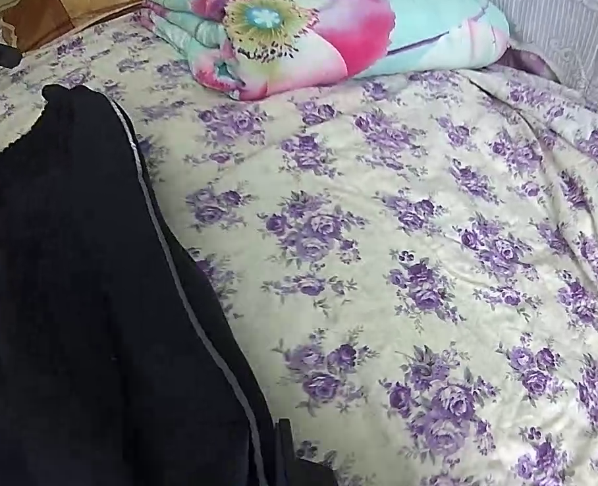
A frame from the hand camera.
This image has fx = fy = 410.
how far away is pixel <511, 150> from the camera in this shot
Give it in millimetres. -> 413 millimetres
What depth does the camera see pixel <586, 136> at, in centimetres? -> 37.1 centimetres
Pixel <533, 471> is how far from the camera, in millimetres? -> 200 millimetres
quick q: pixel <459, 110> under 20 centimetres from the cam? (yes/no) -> no
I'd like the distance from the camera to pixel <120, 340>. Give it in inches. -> 8.5 inches
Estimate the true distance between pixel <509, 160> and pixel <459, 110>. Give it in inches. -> 3.5 inches
